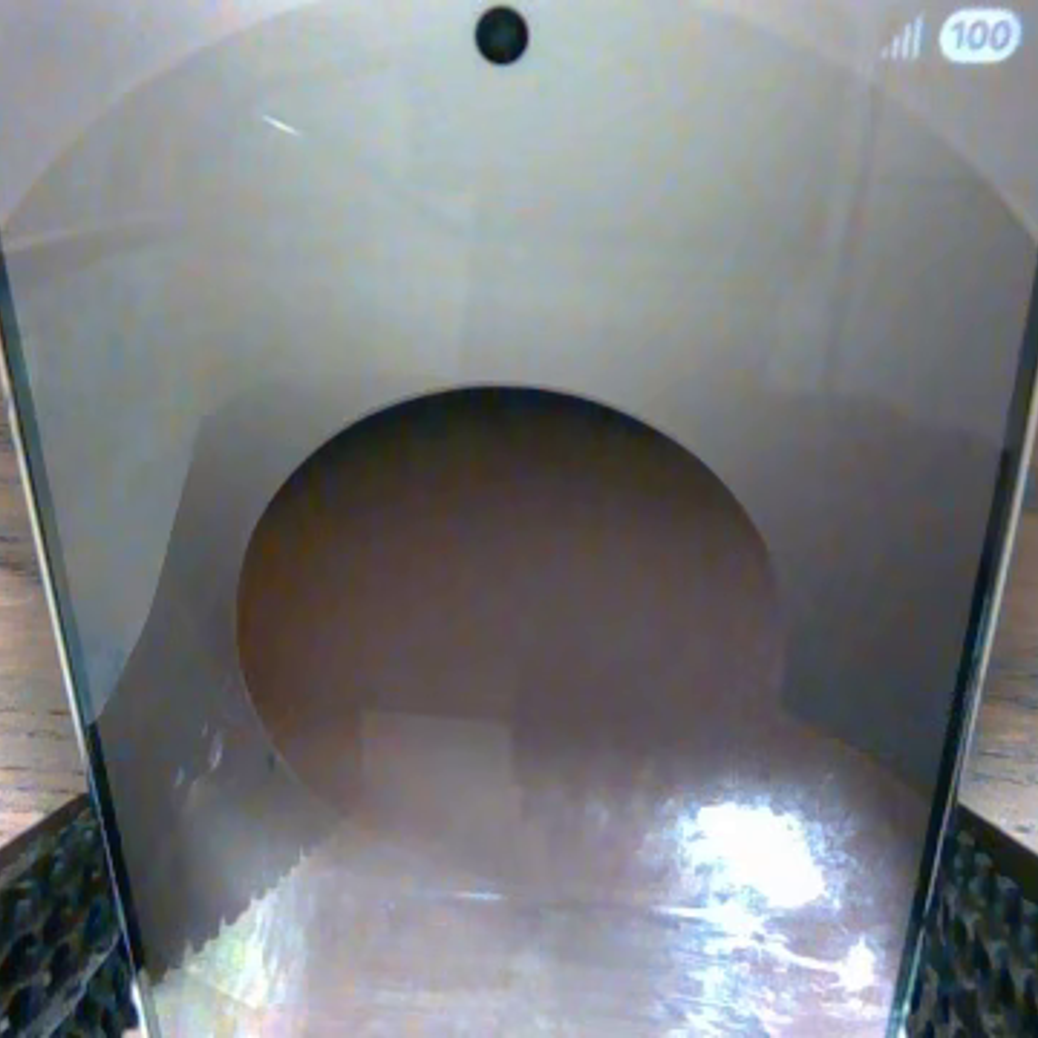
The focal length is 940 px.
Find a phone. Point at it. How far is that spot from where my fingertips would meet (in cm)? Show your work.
Where the fingertips would meet: at (537, 852), depth: about 9.5 cm
Phone: at (523, 304), depth: about 6.8 cm
Ahead = object depth - fingertip depth = 6.8 - 9.5 = -2.7 cm
Right of the fingertips: about -0.1 cm
Down from the fingertips: about -4.9 cm
Total distance = sqrt(ahead^2 + right^2 + down^2) = sqrt((-2.7)^2 + (-0.1)^2 + (-4.9)^2) = 5.6 cm
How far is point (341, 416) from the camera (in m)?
0.071
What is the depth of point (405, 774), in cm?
8.3
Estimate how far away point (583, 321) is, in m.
0.068
